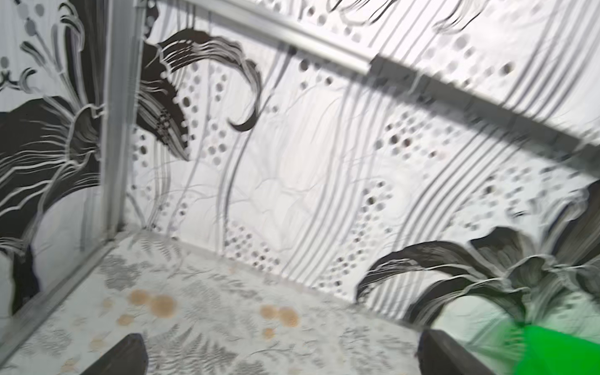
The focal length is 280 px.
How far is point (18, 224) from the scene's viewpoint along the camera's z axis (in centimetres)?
35.4

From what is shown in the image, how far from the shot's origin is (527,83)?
454 millimetres

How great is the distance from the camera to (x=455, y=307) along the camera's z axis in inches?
25.30

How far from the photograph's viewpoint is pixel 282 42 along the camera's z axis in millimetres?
425

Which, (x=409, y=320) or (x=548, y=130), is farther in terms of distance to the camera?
(x=409, y=320)

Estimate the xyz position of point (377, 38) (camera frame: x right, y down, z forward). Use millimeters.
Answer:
(112, -205, 421)

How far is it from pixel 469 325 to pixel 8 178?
0.86 metres

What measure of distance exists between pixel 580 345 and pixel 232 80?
2.766 ft

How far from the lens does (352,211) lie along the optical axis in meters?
0.55

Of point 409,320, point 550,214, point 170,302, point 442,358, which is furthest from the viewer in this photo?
point 409,320

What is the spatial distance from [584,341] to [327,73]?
2.460 feet

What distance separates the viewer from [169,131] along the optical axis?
49.1cm

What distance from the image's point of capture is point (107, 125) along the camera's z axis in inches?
18.12

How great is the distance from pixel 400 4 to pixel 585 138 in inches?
14.32

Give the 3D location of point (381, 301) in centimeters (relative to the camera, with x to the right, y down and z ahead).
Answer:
(17.6, 23.3, 64.2)

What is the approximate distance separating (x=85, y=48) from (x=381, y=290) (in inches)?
26.01

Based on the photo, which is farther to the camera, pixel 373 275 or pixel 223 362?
pixel 373 275

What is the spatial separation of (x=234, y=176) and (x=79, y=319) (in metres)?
0.31

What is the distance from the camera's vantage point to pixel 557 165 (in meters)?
0.50

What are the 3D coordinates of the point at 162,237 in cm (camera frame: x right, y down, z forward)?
(-27.8, 9.4, 55.0)

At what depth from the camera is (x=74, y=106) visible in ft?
1.25

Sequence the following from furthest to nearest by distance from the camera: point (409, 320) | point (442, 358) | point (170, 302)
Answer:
point (409, 320), point (170, 302), point (442, 358)

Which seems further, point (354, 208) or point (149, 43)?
point (354, 208)
